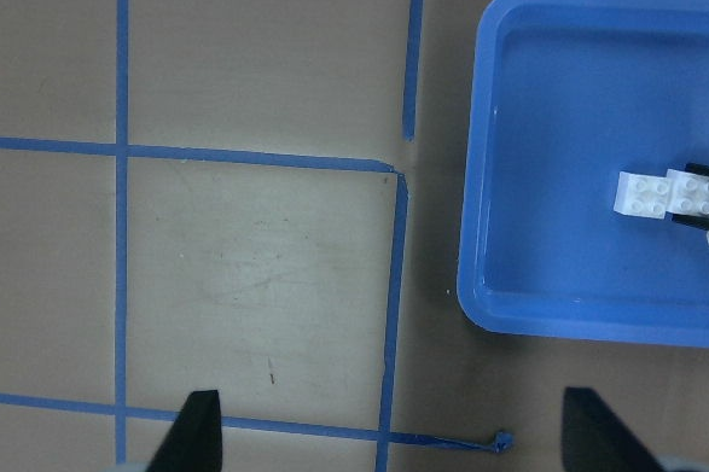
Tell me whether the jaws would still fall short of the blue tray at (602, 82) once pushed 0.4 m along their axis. No
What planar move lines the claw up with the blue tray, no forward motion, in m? 0.183 m right and 0.113 m up
